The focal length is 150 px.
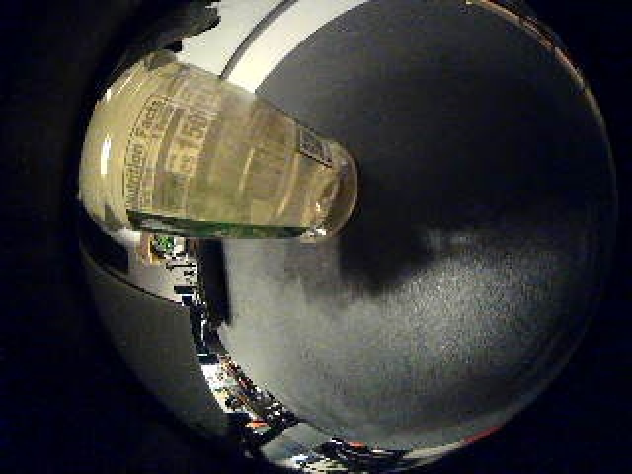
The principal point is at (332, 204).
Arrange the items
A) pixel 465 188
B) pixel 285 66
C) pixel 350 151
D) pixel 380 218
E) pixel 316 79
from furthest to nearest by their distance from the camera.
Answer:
1. pixel 285 66
2. pixel 316 79
3. pixel 350 151
4. pixel 380 218
5. pixel 465 188

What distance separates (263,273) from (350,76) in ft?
0.78

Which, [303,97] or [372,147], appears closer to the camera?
[372,147]

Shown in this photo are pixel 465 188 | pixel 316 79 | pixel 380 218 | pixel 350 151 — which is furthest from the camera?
pixel 316 79

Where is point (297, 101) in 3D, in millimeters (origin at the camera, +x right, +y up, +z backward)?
(-68, 134, -183)

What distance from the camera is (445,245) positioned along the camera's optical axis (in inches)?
2.52

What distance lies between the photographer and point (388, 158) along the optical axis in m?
0.09

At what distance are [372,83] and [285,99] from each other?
171 millimetres

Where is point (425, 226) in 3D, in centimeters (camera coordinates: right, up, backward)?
(4.2, -1.5, -7.2)

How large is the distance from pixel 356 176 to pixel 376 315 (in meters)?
0.09

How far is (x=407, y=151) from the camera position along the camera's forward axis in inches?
3.34

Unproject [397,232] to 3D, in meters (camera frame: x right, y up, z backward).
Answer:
(0.029, -0.019, -0.080)

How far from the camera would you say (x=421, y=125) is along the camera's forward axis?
0.269ft

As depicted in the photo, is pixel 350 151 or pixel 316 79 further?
pixel 316 79

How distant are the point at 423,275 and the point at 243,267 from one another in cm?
22.8

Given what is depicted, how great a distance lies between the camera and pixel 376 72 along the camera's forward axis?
0.11 meters

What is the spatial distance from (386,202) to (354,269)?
0.05 meters

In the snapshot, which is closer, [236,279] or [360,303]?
[360,303]

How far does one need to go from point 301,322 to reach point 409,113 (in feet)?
0.60

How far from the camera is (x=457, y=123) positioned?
0.07m

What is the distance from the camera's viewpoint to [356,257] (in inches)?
3.54

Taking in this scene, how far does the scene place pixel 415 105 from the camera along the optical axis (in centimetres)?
8.6

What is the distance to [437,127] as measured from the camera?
7.6 centimetres
